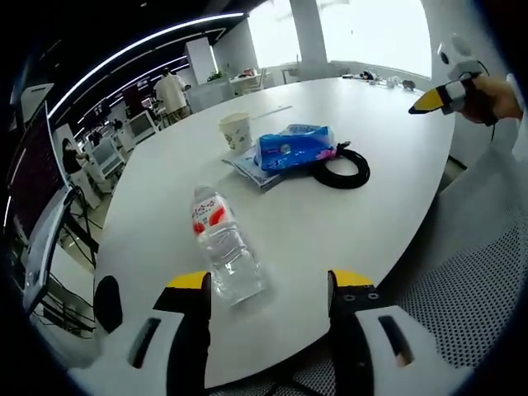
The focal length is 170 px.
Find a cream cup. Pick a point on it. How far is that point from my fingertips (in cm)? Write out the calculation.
Where the fingertips would meet: pixel (266, 262), depth ≈ 12.4 cm
Cream cup: pixel (235, 130), depth ≈ 34.5 cm
Forward = object depth − fingertip depth = 34.5 − 12.4 = 22.1 cm
Right of the fingertips ≈ -6.9 cm
Down from the fingertips ≈ -18.7 cm
Straight-line distance = √(forward² + right² + down²) = √(22.1² + (-6.9)² + (-18.7)²) = 29.8 cm
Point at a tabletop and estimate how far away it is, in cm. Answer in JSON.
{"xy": [388, 165], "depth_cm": 27.0}
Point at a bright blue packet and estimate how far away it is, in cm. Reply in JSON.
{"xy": [293, 145], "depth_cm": 30.4}
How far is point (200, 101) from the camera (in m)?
1.468
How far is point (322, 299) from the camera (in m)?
0.146
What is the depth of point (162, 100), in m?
2.050
